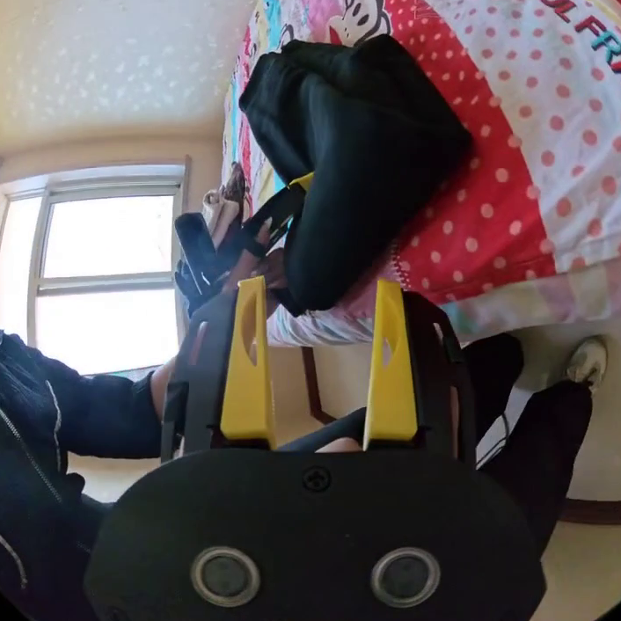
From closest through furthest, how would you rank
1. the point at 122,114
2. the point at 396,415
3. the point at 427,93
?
the point at 396,415 < the point at 427,93 < the point at 122,114

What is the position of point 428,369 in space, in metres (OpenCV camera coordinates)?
(0.039, 0.020, 0.075)

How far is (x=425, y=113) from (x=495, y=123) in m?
0.049

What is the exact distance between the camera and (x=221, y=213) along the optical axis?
75.7 cm

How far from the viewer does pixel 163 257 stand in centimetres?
165.2

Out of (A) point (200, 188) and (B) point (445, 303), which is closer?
(B) point (445, 303)

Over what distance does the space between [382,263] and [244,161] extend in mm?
766

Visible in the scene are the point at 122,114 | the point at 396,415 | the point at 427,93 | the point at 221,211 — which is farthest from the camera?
the point at 122,114

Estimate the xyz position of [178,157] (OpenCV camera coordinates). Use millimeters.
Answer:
(-1027, -1156, 1514)

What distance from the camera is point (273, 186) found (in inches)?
18.71

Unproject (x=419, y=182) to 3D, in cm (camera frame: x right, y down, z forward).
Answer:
(6.6, -7.6, 12.8)

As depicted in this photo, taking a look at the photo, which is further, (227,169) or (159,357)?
(159,357)

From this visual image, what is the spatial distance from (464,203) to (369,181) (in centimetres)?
5.9

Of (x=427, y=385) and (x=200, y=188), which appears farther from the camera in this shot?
(x=200, y=188)

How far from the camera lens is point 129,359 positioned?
146.7 centimetres

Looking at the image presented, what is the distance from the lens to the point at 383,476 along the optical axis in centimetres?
4.7

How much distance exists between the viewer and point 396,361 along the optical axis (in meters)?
0.078

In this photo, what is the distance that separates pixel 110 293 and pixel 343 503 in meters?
2.038

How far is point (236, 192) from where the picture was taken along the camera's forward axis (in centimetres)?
77.7

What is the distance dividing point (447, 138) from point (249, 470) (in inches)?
6.52

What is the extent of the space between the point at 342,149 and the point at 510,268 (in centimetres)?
12.1

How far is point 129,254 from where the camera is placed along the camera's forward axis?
1541 mm

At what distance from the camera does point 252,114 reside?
0.348 metres
